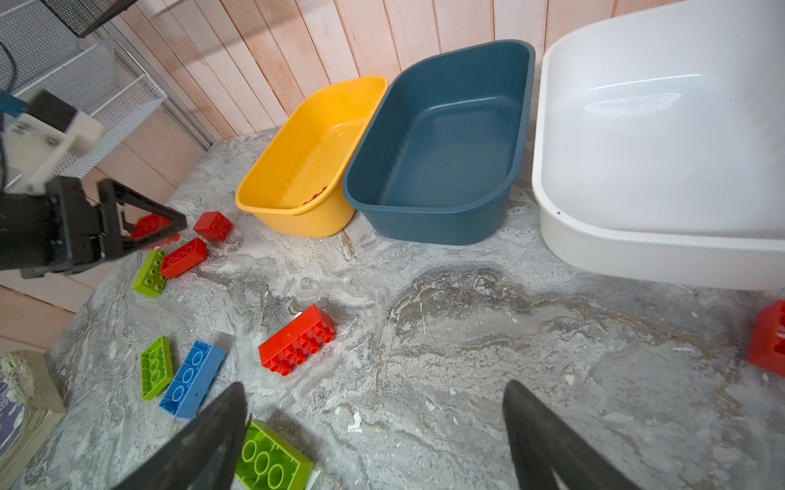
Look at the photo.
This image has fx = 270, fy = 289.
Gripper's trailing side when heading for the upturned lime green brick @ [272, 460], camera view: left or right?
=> Right.
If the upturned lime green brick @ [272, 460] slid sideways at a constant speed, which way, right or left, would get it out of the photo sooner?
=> Left.
